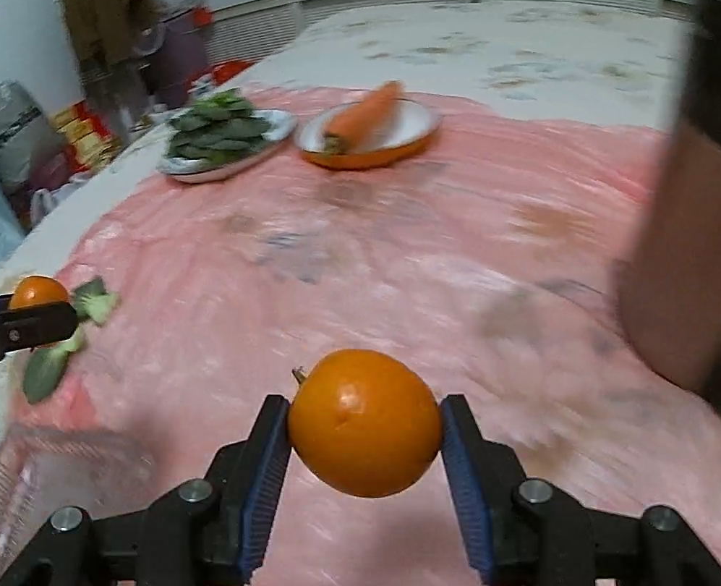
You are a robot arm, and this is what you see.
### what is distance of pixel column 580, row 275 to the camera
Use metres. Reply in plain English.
Pixel column 580, row 275 has a depth from the camera of 0.299 m.

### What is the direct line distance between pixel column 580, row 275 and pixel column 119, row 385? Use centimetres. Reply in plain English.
The actual distance between pixel column 580, row 275 and pixel column 119, row 385 is close to 35.1 cm.

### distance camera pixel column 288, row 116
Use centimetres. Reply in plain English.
Seen from the camera, pixel column 288, row 116 lies at a depth of 56.8 cm.

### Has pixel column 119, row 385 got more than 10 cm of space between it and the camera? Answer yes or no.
yes

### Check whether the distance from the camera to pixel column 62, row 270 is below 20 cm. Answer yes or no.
no

